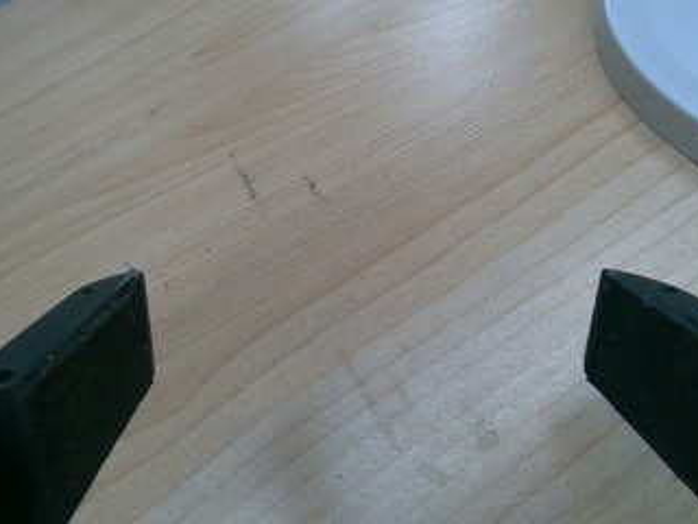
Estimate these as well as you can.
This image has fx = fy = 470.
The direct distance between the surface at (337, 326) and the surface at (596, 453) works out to 0.072 m.
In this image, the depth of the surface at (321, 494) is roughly 0.119 m.
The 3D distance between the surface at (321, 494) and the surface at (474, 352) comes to 0.055 m.
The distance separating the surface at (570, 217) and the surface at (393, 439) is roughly 0.084 m.
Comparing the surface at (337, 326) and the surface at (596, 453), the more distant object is the surface at (337, 326).
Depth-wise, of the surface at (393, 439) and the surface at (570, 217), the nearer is the surface at (393, 439).
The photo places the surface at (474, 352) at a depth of 0.131 m.
